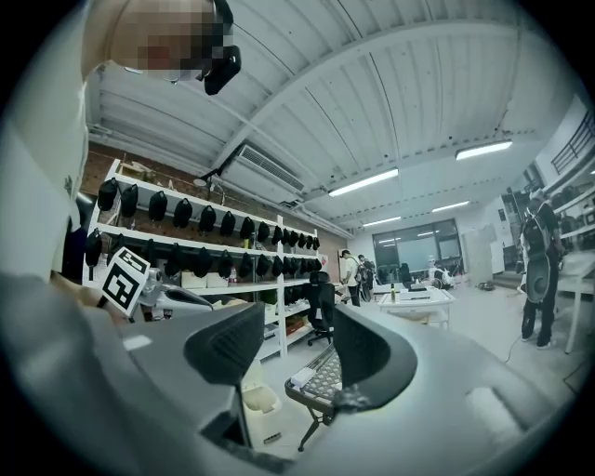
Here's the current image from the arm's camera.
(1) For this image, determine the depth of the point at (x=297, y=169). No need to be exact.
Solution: 2.3 m.
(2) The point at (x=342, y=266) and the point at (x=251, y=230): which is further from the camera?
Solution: The point at (x=342, y=266).
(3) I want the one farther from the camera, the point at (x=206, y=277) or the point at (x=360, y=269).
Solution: The point at (x=360, y=269).
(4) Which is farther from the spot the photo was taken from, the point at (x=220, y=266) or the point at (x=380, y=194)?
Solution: The point at (x=380, y=194).
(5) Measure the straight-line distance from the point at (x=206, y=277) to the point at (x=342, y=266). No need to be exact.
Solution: 4.3 m.
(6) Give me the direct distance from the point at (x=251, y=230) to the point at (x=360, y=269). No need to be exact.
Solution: 2.4 m.
